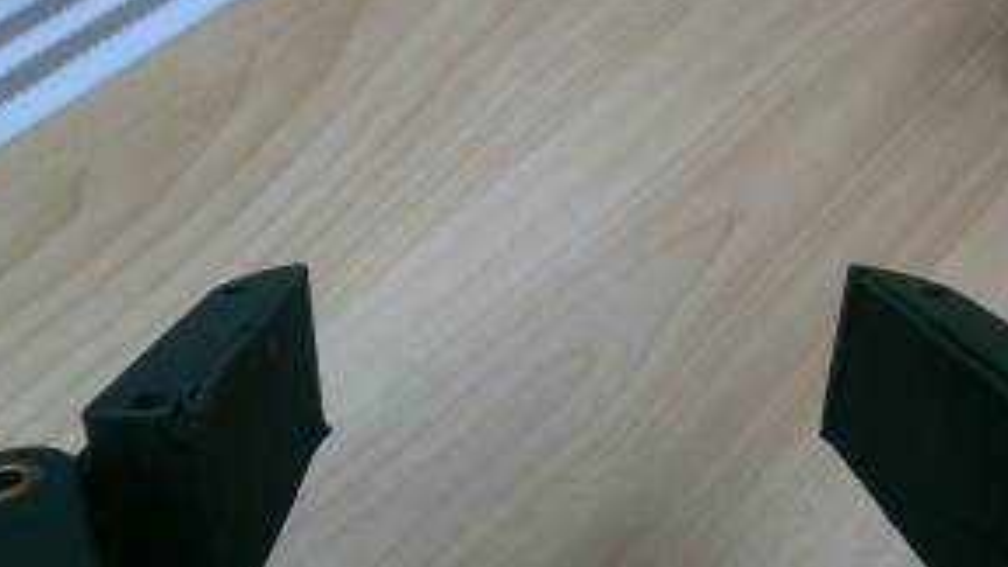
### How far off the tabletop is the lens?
5.7 inches.

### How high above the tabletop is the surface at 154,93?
0.0 inches.

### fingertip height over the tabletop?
2.0 inches.

